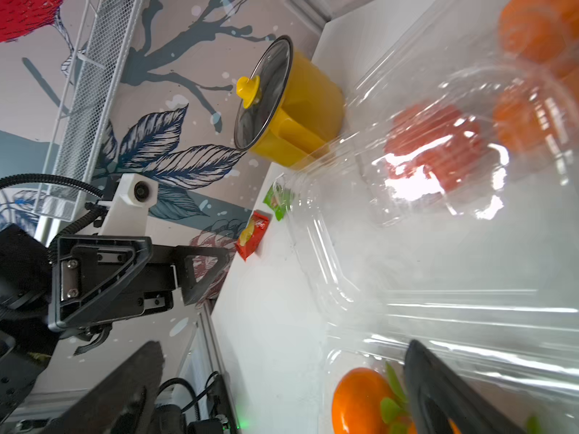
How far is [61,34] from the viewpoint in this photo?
39.3 cm

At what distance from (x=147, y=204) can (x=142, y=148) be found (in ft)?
1.01

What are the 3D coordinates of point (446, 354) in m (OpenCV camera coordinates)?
(0.133, 0.109, 0.213)

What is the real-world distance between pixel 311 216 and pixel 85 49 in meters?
0.47

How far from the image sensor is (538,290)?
0.588ft

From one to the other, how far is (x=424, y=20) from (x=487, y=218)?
26.0 centimetres

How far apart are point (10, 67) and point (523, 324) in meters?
0.72

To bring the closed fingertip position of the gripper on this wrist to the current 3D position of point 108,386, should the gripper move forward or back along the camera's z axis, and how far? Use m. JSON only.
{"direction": "back", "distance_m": 0.026}

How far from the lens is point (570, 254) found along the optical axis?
17.1 centimetres

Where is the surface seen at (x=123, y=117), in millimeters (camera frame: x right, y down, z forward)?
(-331, -185, 472)

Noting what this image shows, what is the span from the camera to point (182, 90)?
50.0 cm

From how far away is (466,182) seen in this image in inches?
9.12

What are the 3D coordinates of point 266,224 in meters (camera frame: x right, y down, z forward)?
(-0.049, 0.014, 0.507)

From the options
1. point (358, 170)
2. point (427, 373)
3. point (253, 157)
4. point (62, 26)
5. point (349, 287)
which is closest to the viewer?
point (427, 373)

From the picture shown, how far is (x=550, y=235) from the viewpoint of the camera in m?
0.18

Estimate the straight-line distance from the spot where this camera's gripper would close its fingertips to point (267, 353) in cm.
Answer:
35.6

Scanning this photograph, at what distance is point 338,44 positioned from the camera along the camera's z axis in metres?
0.46

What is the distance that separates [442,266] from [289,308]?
0.23 m

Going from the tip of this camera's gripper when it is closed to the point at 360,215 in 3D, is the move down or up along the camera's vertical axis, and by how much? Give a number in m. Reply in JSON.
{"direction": "up", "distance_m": 0.052}

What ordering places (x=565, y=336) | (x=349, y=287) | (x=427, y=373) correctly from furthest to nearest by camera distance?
(x=349, y=287) → (x=565, y=336) → (x=427, y=373)

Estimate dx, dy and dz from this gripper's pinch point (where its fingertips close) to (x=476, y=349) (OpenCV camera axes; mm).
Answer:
(150, 48, 102)

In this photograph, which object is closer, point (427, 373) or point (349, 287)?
point (427, 373)

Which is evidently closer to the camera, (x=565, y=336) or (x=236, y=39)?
(x=565, y=336)

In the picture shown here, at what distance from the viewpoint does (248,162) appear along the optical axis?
2.023ft

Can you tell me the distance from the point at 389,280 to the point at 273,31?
54.5 centimetres

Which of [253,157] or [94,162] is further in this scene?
[253,157]

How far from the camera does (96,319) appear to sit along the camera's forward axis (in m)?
0.19
